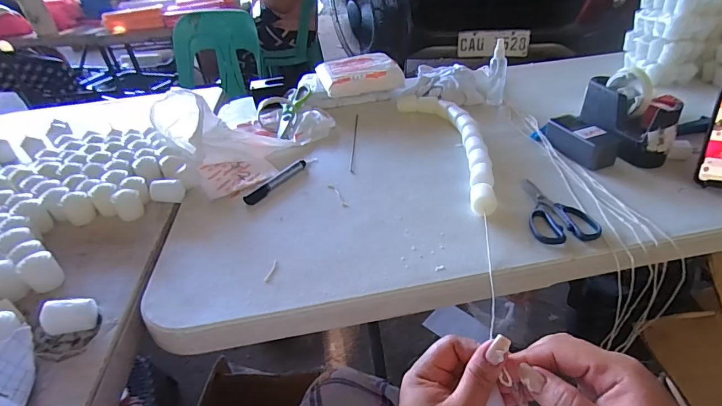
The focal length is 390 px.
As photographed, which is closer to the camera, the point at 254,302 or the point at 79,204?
the point at 254,302

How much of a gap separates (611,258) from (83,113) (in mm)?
1109

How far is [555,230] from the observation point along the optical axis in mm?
524

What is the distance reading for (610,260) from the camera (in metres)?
0.48

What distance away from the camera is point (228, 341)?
1.574ft

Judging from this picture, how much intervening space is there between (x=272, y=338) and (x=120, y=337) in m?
0.17

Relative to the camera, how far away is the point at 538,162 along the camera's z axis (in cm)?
69.7

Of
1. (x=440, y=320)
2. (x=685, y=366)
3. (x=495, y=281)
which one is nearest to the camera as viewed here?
(x=495, y=281)

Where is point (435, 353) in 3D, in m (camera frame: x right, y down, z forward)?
(0.054, 0.107, 0.271)

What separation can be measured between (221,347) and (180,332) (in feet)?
0.17

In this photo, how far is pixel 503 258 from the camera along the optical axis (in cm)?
49.6

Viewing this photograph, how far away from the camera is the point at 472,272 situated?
48.8 cm

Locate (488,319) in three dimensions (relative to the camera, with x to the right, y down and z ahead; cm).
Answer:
(42.3, 38.5, 124.7)

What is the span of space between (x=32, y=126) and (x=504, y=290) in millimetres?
1047

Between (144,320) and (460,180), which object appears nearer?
(144,320)

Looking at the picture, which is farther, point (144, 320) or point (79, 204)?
point (79, 204)

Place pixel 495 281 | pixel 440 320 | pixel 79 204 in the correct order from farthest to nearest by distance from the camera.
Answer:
1. pixel 440 320
2. pixel 79 204
3. pixel 495 281

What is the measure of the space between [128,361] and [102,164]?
1.374 ft

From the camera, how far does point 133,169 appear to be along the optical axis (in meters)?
0.73

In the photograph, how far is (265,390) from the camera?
1.07 meters

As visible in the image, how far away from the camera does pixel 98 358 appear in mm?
447

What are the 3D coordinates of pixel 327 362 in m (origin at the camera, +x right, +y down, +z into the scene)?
(-0.103, 0.509, 1.244)

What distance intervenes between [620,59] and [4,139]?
1489 millimetres
